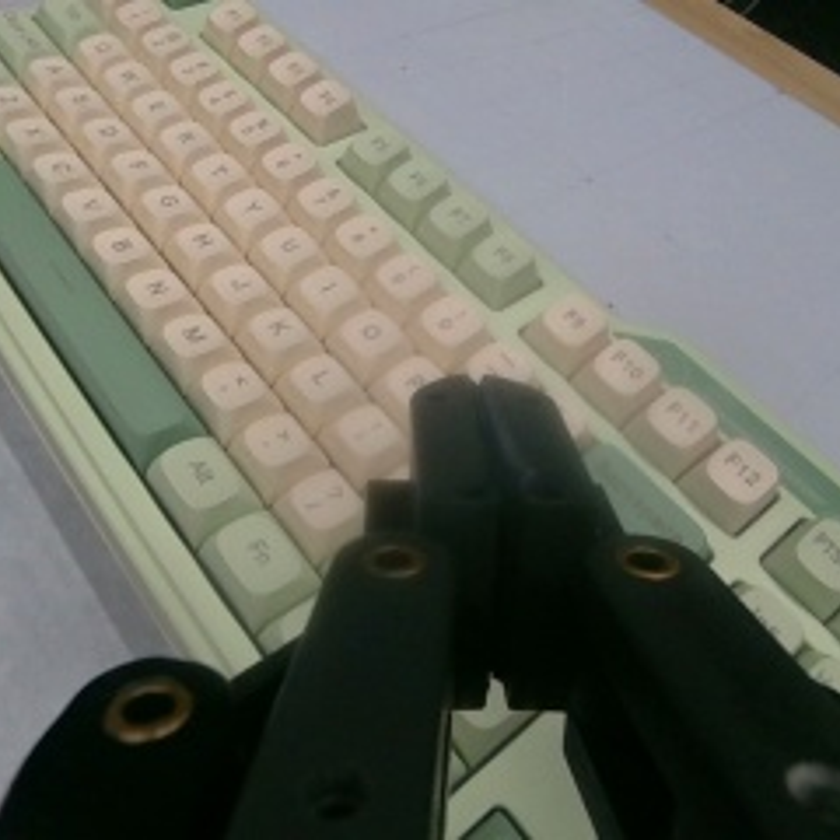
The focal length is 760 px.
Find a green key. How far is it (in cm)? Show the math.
Position in the image: (138, 400)
Edge pixels: (40, 321), (96, 284)
Span in pixels = √((96 - 40)² + (321 - 284)²) = 67 px
Actual span ≈ 1.6 cm
Depth = focal length · actual span / span in pixels = 760 · 1.6 / 67 = 18.1 cm
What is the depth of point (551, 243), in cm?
28.2
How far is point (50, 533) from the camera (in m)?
0.184
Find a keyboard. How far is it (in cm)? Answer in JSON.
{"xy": [225, 264], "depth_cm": 20.8}
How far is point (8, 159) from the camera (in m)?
0.227
